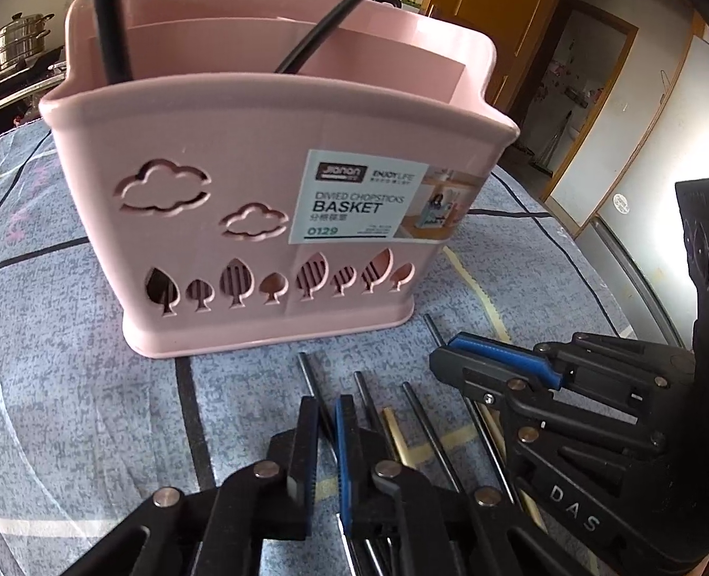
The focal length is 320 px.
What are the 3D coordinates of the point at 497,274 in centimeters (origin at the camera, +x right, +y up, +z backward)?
(10.1, 1.2, -21.3)

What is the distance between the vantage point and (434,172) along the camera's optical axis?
0.096 meters

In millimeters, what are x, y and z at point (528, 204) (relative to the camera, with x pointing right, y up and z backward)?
(197, 98, -318)

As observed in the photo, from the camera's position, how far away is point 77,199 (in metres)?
0.062

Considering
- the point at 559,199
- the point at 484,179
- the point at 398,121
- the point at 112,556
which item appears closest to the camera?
the point at 112,556

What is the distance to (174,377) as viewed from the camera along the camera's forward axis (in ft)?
0.365

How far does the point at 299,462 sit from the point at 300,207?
0.236 ft

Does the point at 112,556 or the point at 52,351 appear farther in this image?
the point at 52,351

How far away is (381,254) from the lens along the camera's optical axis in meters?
0.127

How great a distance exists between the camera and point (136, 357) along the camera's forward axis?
111 mm

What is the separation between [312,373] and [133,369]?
76mm

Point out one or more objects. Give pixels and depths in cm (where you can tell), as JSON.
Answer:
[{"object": "pink plastic divided basket", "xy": [250, 198], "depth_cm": 8.3}, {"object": "blue-grey checked cloth", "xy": [40, 356]}, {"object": "dark metal chopstick", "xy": [312, 387], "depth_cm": 12.6}]

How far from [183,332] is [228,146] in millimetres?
80

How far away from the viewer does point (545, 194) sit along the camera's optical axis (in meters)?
2.442

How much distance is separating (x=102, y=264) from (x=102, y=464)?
0.243 ft

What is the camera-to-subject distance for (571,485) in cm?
6.1

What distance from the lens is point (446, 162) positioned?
0.307 feet

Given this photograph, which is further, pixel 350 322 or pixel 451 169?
pixel 350 322
